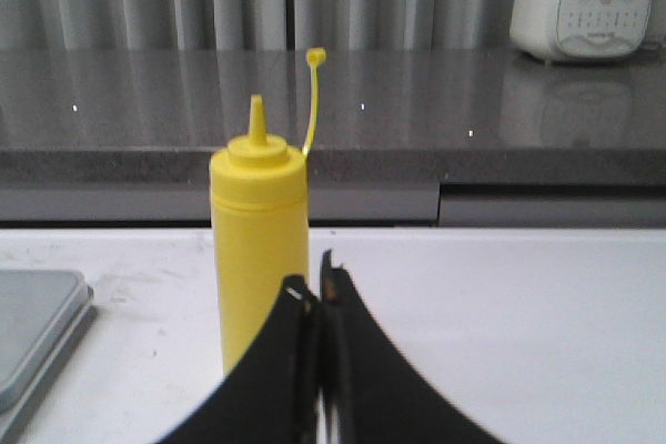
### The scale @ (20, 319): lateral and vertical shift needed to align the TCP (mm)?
Jog 214mm to the left and 176mm down.

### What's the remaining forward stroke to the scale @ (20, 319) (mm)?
238mm along the approach axis.

